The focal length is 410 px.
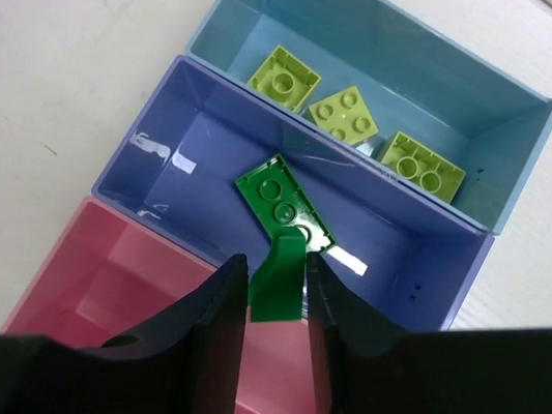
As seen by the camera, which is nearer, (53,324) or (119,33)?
(53,324)

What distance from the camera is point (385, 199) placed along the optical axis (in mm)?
214

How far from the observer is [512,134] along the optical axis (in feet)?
0.69

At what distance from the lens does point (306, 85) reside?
24.4 centimetres

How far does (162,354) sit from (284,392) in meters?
0.20

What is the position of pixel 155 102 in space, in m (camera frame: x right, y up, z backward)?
(-0.054, 0.047, -0.186)

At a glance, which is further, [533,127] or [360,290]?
[360,290]

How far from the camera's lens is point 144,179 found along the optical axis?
0.23 meters

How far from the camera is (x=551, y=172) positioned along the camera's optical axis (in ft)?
0.87

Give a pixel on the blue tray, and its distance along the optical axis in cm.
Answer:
(176, 124), 22.7 cm

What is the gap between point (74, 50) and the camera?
25.7 centimetres

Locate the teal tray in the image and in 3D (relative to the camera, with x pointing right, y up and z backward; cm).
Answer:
(268, 6), at (-0.4, 12.2, -24.9)

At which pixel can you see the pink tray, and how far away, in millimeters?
(71, 269), 202 millimeters

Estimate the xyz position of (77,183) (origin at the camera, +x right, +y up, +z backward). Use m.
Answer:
(-0.120, 0.014, -0.250)

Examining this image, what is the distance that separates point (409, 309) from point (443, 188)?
2.90 inches

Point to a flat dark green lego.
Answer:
[281,202]

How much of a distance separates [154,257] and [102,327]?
0.05 m

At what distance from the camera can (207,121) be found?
0.25 metres

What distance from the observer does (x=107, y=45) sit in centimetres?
25.8

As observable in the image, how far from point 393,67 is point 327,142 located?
0.09 m
